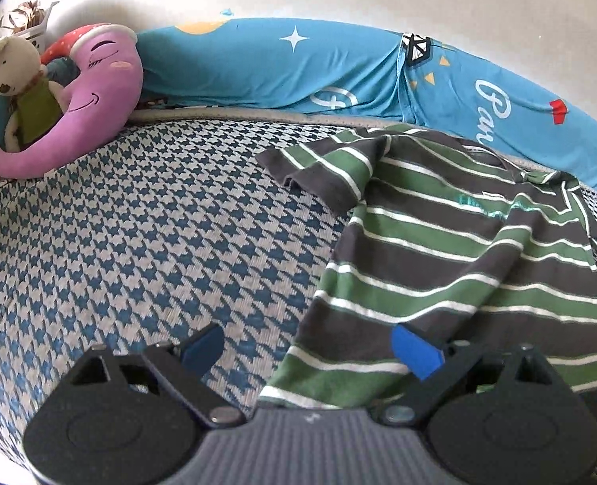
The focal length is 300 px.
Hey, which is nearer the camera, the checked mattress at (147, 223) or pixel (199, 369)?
pixel (199, 369)

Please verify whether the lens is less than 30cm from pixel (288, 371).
yes

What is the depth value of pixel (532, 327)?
18.5cm

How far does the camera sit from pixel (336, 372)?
16.4cm

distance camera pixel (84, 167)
30.2cm

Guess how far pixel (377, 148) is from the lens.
28.5cm

